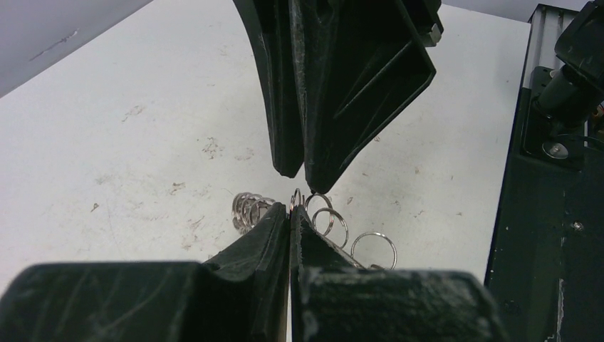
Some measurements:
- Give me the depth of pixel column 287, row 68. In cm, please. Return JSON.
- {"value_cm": 15.1}
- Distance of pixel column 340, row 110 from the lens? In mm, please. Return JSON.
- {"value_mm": 138}
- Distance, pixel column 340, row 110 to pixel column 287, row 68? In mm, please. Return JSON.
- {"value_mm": 36}
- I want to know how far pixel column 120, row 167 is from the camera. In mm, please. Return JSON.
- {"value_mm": 394}
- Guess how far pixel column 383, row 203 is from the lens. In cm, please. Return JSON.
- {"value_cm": 35.9}
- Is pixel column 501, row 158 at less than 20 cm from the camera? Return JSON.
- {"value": false}
